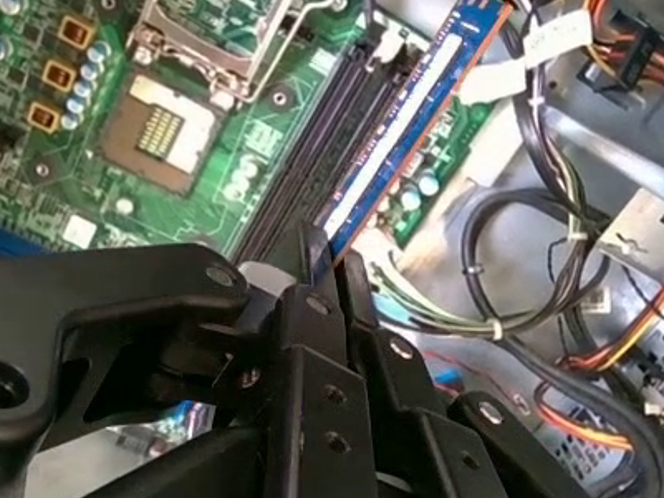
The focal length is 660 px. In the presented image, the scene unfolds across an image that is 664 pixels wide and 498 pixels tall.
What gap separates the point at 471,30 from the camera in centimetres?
15.4

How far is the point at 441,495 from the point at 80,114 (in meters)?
0.236

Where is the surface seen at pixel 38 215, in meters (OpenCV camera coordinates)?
(-0.130, -0.015, 0.284)

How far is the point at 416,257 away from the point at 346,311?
0.599 ft

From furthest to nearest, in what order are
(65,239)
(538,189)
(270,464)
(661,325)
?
1. (661,325)
2. (538,189)
3. (65,239)
4. (270,464)

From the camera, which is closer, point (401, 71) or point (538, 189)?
point (401, 71)

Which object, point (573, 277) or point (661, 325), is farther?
point (661, 325)

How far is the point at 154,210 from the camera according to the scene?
11.33 inches

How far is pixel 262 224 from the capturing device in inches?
11.36

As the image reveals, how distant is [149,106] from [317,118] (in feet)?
0.225

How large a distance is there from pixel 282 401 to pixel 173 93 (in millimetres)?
206

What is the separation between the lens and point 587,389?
27.8cm

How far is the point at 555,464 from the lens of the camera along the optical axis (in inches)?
4.28

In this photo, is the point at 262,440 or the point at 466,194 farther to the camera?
the point at 466,194

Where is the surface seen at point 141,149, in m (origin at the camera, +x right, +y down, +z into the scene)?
(-0.080, -0.042, 0.275)

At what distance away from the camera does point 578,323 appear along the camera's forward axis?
0.980 ft

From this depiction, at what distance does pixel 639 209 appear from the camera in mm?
260

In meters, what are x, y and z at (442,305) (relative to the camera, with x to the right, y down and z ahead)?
(0.055, 0.029, 0.332)

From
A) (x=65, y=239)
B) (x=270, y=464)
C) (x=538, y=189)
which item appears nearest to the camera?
(x=270, y=464)

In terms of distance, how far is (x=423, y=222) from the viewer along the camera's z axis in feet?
1.019

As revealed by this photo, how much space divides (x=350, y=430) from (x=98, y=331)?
0.036 meters

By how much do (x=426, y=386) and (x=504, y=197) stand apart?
20.5 cm

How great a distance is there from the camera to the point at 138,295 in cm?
9.4
